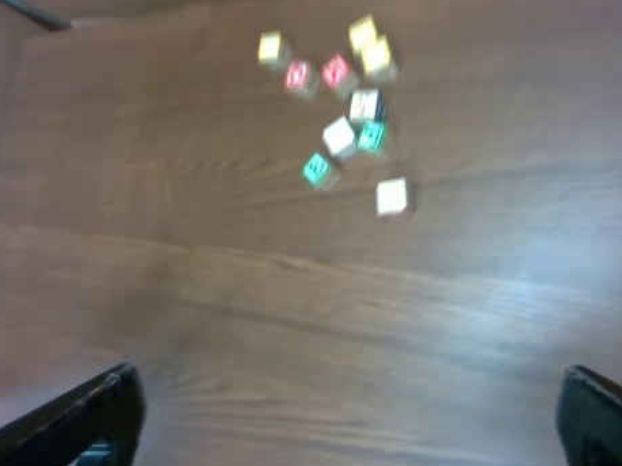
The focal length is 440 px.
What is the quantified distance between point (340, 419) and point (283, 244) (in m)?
0.21

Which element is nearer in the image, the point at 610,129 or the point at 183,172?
the point at 610,129

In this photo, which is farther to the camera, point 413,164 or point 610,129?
point 413,164

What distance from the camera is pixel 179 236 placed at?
63.1 cm

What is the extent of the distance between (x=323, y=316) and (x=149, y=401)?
28.8 centimetres

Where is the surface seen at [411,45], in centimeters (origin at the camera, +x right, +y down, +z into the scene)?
(11.7, -21.7, 49.6)

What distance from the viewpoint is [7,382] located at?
0.78 m

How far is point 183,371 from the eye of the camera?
0.59 metres

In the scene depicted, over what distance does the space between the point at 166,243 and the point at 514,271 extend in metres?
0.46

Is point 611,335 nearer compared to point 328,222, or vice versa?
point 611,335

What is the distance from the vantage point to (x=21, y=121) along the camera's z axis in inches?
35.02

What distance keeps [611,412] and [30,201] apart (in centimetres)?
94.3

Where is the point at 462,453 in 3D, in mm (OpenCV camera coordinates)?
(144, 209, 405)

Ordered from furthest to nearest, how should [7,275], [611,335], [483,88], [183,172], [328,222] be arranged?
[7,275]
[183,172]
[328,222]
[483,88]
[611,335]

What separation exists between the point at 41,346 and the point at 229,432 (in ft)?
1.31

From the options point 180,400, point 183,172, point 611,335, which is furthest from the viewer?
point 183,172

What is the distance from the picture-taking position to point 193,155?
0.64m

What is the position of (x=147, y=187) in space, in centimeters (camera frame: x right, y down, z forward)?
(-24.4, -6.8, 68.1)

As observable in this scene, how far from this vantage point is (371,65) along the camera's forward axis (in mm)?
485

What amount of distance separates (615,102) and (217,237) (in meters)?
0.48

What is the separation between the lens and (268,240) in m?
0.55

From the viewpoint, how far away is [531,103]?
0.42m

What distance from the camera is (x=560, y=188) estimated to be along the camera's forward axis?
0.40m
